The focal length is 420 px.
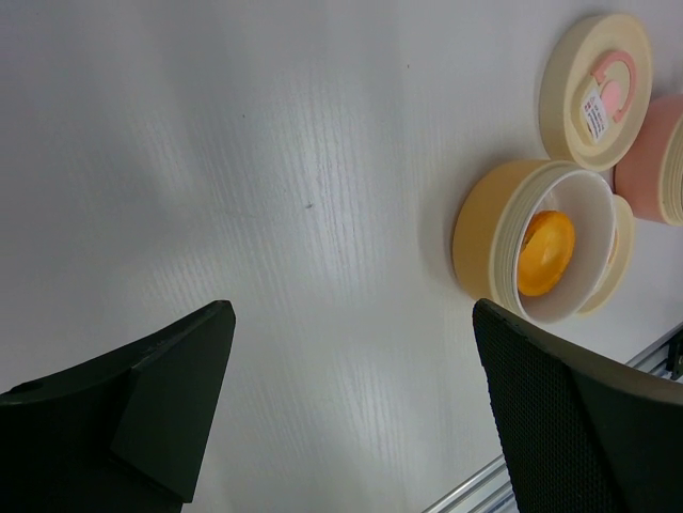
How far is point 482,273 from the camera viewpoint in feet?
0.898

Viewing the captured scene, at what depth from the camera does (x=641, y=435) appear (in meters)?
0.061

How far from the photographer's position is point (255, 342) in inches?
9.51

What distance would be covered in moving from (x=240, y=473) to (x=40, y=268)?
169 mm

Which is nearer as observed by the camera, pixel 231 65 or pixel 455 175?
pixel 231 65

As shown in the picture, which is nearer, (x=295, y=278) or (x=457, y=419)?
(x=295, y=278)

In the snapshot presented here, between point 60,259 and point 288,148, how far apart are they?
0.119 meters

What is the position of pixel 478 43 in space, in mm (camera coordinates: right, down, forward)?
(85, -137, 265)

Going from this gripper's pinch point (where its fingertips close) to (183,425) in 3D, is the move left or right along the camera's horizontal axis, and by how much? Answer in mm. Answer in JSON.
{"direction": "left", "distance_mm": 44}

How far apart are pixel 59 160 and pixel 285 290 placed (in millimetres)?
125

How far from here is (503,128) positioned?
11.66 inches

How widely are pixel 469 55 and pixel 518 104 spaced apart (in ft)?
0.194

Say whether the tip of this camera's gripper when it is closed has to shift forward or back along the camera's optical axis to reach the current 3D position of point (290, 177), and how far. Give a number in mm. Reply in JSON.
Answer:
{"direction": "forward", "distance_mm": 77}

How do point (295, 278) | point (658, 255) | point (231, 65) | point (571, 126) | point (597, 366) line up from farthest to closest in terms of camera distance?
point (658, 255) > point (571, 126) > point (295, 278) > point (231, 65) > point (597, 366)

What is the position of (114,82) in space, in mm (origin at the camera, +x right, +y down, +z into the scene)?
(-99, -74, 175)

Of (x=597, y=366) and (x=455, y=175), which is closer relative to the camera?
(x=597, y=366)

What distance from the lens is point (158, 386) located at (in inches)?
3.72

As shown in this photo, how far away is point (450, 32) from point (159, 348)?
0.246m

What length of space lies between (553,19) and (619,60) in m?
0.068

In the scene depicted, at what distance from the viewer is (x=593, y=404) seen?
7.4 centimetres

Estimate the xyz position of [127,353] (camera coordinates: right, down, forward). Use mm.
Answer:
(-51, 22, 95)

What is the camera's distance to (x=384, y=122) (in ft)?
0.808

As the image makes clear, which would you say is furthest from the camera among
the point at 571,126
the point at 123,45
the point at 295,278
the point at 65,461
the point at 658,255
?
the point at 658,255

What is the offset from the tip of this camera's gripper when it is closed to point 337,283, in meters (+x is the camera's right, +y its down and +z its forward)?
(-0.007, -0.003, 0.110)

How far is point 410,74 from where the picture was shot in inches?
9.69

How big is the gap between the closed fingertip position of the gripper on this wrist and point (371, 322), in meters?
0.136

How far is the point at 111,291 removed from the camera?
0.196 meters
